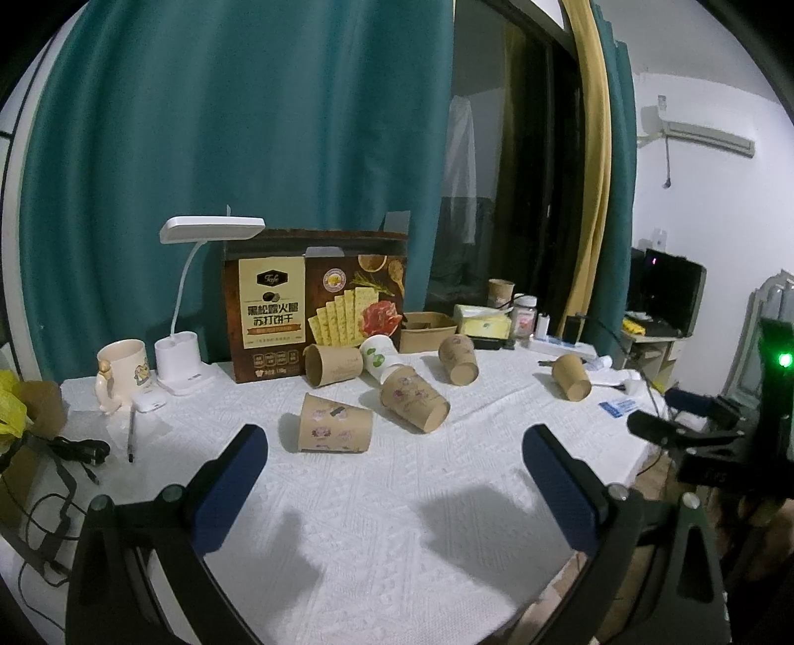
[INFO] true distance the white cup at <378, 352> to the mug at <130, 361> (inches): 17.0
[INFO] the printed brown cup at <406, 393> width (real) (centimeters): 6.1
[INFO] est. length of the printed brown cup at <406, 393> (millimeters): 100
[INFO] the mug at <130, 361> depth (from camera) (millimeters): 351
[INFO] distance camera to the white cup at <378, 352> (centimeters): 53.1
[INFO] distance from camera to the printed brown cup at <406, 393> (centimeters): 41.9
